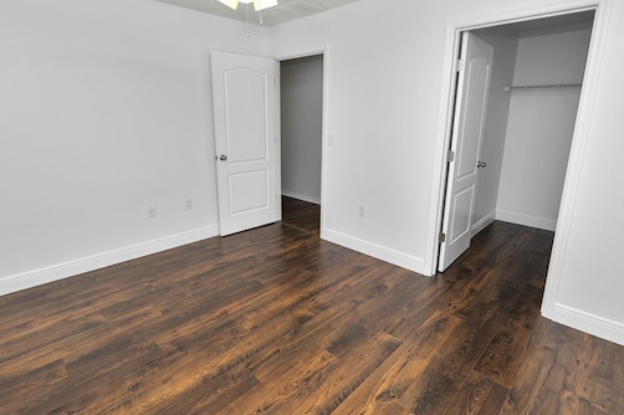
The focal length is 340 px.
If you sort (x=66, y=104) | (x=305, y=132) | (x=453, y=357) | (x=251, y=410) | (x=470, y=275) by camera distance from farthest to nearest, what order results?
(x=305, y=132), (x=470, y=275), (x=66, y=104), (x=453, y=357), (x=251, y=410)

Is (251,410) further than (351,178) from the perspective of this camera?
No

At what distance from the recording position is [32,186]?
2.63 m

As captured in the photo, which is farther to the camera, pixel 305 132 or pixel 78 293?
pixel 305 132

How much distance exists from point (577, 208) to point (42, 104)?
13.1ft

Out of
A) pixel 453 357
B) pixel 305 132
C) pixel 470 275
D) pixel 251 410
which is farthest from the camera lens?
pixel 305 132

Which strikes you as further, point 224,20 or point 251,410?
point 224,20

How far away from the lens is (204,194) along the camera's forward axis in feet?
12.4

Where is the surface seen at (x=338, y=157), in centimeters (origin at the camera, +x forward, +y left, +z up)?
(357, -28, 54)

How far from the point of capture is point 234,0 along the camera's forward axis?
1785 millimetres

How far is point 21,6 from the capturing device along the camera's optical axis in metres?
2.33

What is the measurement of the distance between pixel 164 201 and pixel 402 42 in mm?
2756

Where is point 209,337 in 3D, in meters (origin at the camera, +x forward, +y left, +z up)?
(2.25, 0.68, -0.85)

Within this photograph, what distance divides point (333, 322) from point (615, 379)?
160 centimetres

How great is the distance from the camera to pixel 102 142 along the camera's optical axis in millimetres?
2925

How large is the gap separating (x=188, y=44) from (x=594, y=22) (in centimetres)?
326

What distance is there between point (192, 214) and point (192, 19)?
6.68 feet

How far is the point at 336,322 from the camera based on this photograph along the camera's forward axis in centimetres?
244

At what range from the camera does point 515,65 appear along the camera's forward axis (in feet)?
13.8

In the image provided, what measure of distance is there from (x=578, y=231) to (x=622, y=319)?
59 cm

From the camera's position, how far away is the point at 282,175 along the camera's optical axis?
6.09 meters

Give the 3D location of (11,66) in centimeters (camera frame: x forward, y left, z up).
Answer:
(237, 225, 106)

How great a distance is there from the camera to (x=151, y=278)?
9.74ft
